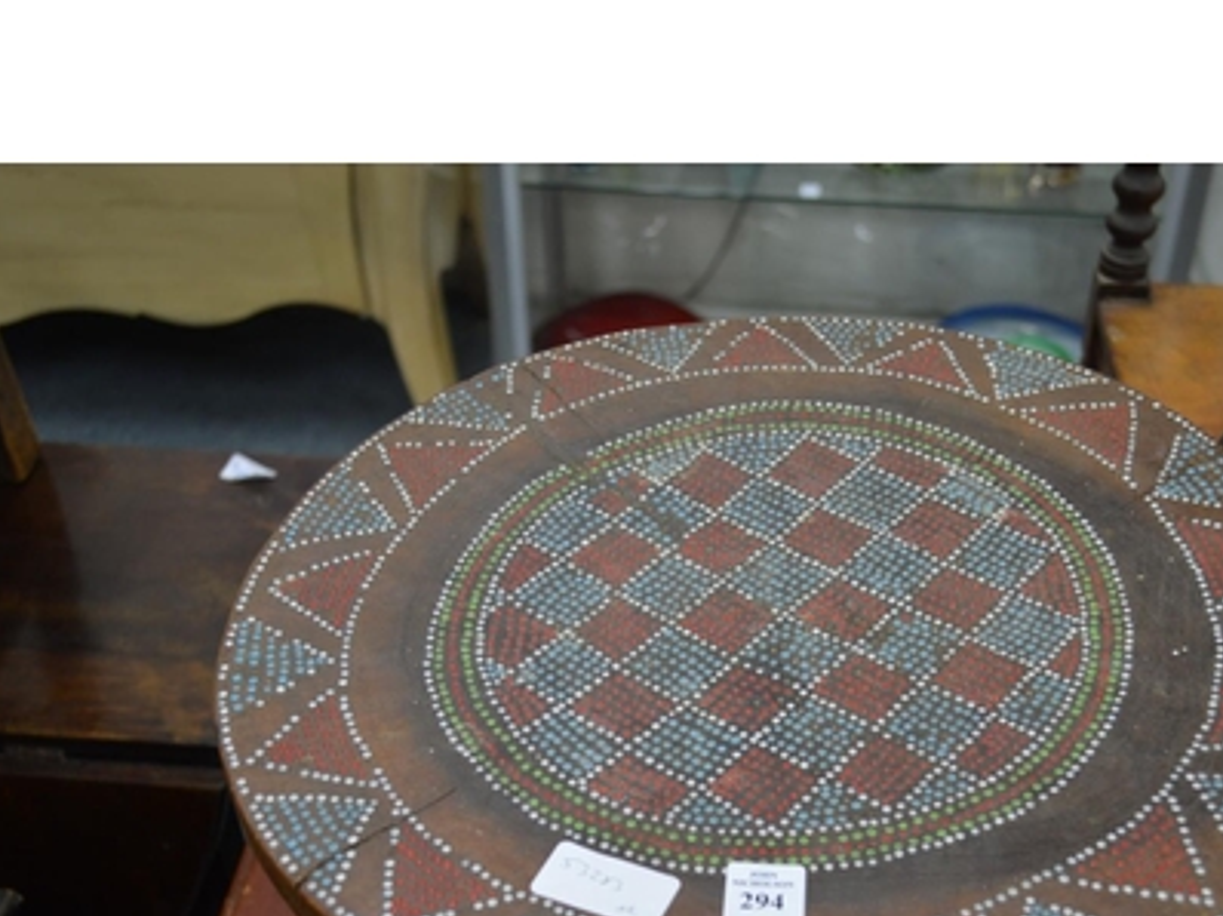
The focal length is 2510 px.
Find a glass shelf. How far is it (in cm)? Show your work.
Position in the image: (846, 182)
Endpoints: (520, 176), (1110, 189)
Apparent span = √((1110 - 520)² + (189 - 176)²) = 590 px
Actual span ≈ 37.5 cm
Depth = focal length · actual span / apparent span = 2510 · 37.5 / 590 = 159.5 cm
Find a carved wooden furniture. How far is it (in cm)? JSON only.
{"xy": [782, 708], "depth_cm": 86.7}
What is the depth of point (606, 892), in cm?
80.7
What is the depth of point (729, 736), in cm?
85.7
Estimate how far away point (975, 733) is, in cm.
85.6
